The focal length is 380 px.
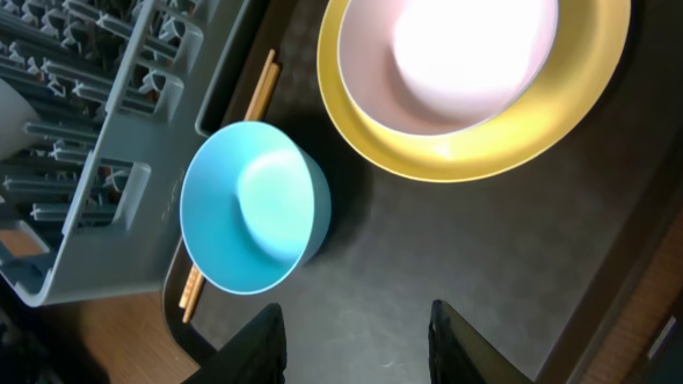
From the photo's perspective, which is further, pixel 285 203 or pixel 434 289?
pixel 285 203

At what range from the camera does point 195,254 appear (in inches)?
10.88

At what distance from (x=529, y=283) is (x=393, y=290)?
86 millimetres

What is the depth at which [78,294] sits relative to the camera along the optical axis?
11.55 inches

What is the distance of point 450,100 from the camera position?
0.244 meters

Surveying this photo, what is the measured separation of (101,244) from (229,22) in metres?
0.195

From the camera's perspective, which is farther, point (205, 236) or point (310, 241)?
point (205, 236)

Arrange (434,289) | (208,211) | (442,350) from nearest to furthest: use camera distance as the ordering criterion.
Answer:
(442,350) → (434,289) → (208,211)

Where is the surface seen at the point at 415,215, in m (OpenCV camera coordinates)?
(0.051, 0.016, 0.256)

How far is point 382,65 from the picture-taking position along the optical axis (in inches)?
10.25

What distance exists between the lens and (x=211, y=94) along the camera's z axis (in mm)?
305

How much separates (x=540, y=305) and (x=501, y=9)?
0.581 feet

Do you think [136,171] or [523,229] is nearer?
[523,229]

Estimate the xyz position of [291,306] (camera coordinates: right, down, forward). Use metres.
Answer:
(-0.039, 0.090, 0.295)

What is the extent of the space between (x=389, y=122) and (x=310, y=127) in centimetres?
8.2

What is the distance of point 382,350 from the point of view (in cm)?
26.1

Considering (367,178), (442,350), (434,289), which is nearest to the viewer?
(442,350)

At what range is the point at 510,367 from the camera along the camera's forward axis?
6.1 cm

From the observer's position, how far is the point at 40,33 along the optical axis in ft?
1.505

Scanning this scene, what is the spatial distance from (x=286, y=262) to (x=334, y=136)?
0.341 feet

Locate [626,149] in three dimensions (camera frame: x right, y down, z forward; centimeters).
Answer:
(15.9, -2.4, 20.4)

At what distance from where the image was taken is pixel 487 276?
0.763 feet

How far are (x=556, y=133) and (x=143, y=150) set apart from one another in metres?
0.277
